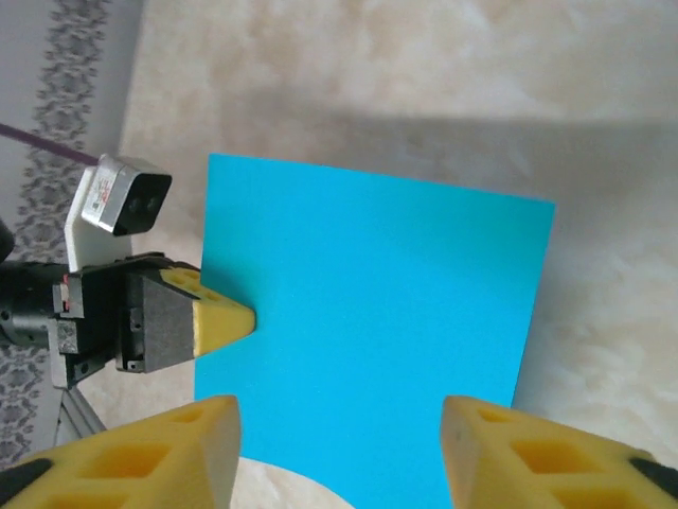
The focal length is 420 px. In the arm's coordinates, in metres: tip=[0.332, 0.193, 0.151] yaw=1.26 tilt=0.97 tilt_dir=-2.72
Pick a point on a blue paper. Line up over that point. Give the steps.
Blue paper: pixel (389, 286)
Where the gripper would land: (551, 379)
Gap right in the image ≈ -0.061 m
Gap up in the image ≈ 0.046 m
Image right, in the arm's axes = (cos(yaw), sin(yaw)) = (cos(1.26), sin(1.26)) = (0.306, 0.952)
Image up, in the arm's axes = (-sin(yaw), cos(yaw)) = (-0.952, 0.306)
Move = gap right × image right + gap up × image up = -0.061 × (0.306, 0.952) + 0.046 × (-0.952, 0.306) = (-0.062, -0.044) m
New position = tip + move = (0.332, 0.193) + (-0.062, -0.044) = (0.270, 0.149) m
Distance to move = √((-0.062)² + (-0.044)²) = 0.076 m
Already lined up (within 0.02 m)? 0.076 ≥ 0.02, so no
